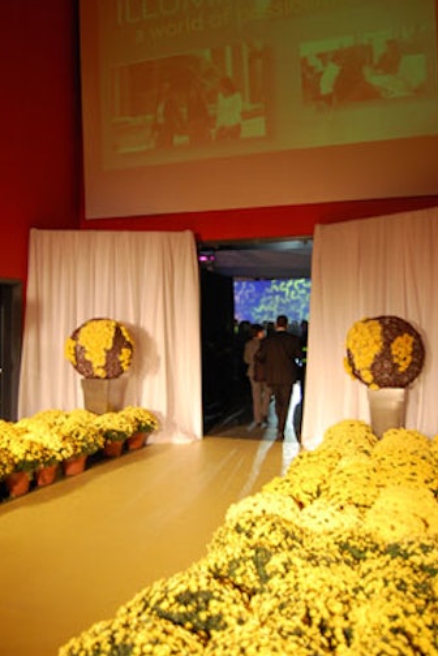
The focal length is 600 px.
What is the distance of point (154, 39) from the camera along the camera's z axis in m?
7.71

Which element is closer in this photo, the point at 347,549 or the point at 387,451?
the point at 347,549

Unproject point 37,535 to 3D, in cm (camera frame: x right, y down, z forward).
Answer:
(-121, 138, 401)

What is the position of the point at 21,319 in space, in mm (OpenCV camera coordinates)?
(-2471, -108, 7409)

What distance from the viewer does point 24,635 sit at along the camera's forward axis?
2749 mm

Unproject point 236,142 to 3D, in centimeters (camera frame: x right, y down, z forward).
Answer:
(22, -234, 740)

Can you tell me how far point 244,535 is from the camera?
275 cm

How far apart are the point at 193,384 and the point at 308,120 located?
11.5ft

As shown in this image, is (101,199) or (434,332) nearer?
(434,332)

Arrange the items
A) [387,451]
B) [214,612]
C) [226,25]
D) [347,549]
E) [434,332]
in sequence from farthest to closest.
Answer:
[226,25], [434,332], [387,451], [347,549], [214,612]

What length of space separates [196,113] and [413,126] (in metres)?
2.70

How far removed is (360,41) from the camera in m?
6.80

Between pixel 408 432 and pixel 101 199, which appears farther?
pixel 101 199

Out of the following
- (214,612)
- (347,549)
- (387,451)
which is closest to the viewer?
(214,612)

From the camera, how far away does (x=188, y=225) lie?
774cm

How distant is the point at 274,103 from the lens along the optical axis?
724cm

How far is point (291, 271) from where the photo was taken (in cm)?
1307

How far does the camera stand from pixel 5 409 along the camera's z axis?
734 centimetres

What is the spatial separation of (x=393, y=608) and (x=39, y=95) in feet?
24.5

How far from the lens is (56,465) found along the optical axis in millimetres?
5204

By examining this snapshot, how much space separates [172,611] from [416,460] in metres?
2.23

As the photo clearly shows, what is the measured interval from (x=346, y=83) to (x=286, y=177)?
4.15ft

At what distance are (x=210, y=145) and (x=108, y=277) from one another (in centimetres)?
213
